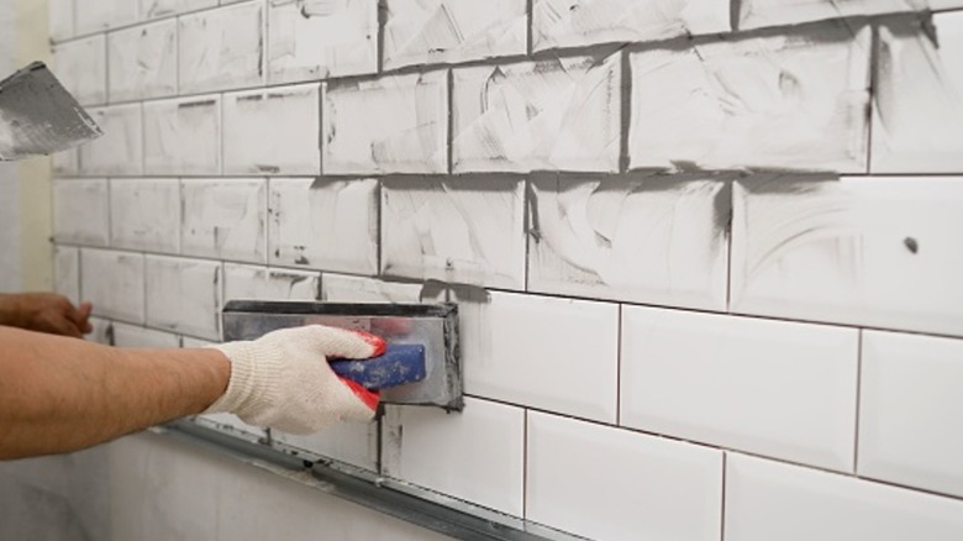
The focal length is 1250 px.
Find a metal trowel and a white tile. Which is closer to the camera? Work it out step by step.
Metal trowel: at (399, 325), depth ≈ 115.3 cm
White tile: at (757, 104), depth ≈ 96.8 cm
Comparison: 96.8 < 115.3
Closer to the camera: white tile
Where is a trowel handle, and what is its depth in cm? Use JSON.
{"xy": [385, 367], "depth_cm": 112.8}
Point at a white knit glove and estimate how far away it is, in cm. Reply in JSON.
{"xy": [296, 379], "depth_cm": 108.5}
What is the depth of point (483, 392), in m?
1.158
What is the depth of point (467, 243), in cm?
116.1
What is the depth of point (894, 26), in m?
0.906
